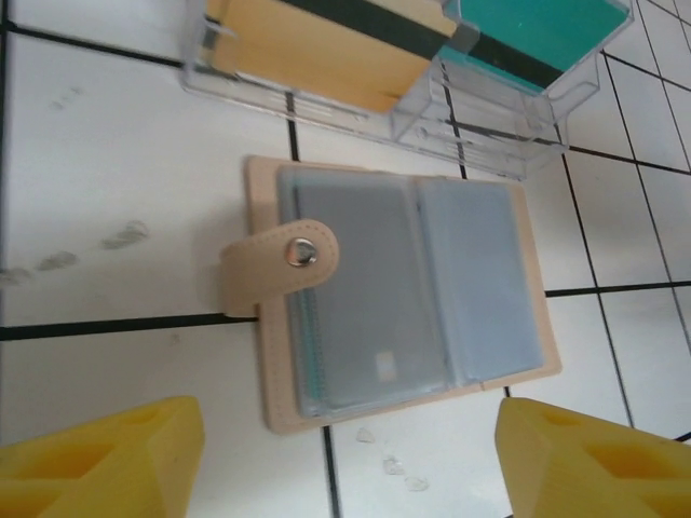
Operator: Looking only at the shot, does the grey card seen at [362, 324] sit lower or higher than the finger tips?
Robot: The grey card seen at [362, 324] is higher in the shot.
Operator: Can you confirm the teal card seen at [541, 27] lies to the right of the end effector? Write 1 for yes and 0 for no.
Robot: 1
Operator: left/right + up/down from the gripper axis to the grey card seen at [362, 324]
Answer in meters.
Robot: Shift 0.006 m right and 0.025 m down.
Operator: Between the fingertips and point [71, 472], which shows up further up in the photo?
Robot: In the photo, the fingertips appear further up.
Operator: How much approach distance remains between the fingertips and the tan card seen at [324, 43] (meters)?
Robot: About 0.119 m, forward only.
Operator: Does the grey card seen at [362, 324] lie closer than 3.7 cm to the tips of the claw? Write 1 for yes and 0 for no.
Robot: 0
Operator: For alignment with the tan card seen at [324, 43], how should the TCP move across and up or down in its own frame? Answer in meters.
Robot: Move 0.010 m left and 0.075 m up.
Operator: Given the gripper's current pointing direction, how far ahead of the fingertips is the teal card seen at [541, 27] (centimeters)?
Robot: 16.0 cm.
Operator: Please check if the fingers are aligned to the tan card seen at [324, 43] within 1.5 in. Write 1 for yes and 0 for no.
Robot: 0
